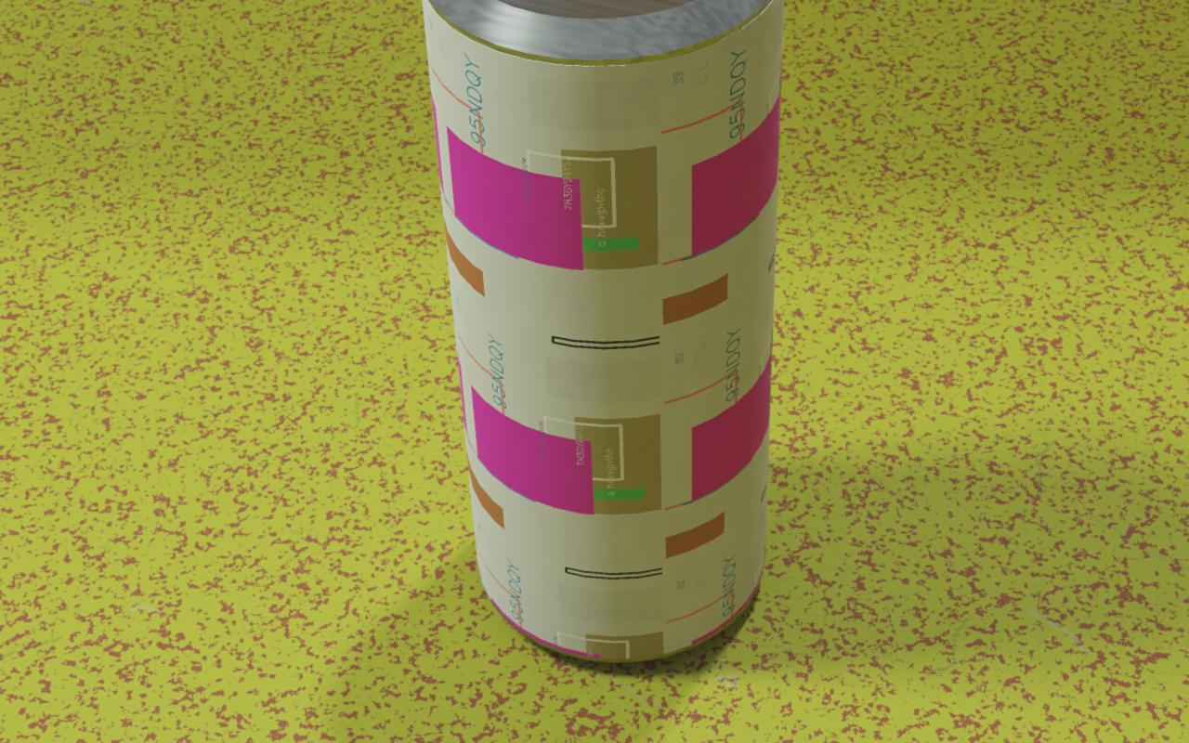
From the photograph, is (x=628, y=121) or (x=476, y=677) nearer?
(x=628, y=121)

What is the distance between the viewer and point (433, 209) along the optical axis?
47.9 centimetres

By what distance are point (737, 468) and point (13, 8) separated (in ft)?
0.924

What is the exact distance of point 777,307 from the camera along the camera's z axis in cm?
45.0

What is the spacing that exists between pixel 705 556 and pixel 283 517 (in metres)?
0.091

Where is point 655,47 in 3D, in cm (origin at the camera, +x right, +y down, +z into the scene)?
(0.8, -4.4, 29.0)

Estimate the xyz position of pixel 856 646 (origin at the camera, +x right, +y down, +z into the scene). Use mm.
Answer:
(47, 49, 380)

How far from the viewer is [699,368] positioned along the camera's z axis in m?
0.332

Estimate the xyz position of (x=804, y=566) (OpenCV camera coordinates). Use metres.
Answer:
(0.039, 0.036, 0.395)

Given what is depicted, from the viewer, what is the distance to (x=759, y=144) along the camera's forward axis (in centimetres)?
31.4

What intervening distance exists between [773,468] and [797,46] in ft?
0.485

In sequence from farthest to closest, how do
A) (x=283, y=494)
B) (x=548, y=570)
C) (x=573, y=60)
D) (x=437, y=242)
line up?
(x=437, y=242) → (x=283, y=494) → (x=548, y=570) → (x=573, y=60)

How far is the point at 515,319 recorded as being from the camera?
32.6cm

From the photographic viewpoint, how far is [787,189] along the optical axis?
1.575ft

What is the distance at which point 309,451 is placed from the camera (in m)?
0.421

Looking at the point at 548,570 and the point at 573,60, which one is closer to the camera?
the point at 573,60

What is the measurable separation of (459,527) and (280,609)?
0.038 meters

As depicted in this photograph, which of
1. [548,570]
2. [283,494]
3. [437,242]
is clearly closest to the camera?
[548,570]

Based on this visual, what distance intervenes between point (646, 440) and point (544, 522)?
0.089ft

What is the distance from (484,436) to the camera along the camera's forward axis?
352mm

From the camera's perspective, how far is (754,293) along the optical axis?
0.333m

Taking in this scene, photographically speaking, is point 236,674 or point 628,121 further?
point 236,674
